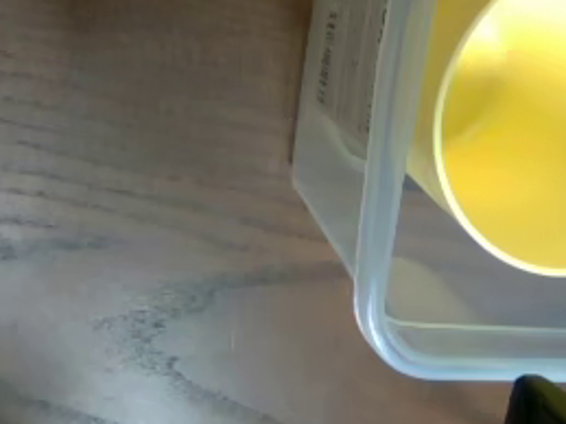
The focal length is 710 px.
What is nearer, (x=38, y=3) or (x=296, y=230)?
(x=38, y=3)

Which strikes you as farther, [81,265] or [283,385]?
[283,385]

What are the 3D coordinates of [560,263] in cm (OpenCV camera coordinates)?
(6.4, 1.2, 17.1)

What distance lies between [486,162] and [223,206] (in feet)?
0.281

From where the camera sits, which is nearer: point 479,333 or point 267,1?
point 479,333

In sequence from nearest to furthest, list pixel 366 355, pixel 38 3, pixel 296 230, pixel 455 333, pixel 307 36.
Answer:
pixel 455 333, pixel 38 3, pixel 307 36, pixel 296 230, pixel 366 355

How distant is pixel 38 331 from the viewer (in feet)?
0.783

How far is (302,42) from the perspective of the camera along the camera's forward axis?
231 mm

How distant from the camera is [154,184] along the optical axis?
0.233 meters

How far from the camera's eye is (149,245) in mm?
239

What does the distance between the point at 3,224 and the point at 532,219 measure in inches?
6.23

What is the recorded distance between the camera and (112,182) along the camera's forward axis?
22.9cm

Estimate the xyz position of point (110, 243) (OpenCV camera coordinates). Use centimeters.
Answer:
(-5.8, 1.0, 23.6)

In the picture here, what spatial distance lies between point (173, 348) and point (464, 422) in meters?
0.126

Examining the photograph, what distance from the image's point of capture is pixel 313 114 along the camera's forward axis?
0.774 feet

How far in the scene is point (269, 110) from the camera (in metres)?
0.235

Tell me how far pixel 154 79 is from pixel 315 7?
0.188 ft

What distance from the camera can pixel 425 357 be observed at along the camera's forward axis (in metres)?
0.149

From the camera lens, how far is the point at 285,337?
26.5 cm

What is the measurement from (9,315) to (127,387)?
0.163ft

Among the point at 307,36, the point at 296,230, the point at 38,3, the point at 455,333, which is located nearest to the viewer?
the point at 455,333

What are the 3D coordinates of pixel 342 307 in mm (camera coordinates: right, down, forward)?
(21, 35, 267)

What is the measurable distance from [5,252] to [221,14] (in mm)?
104
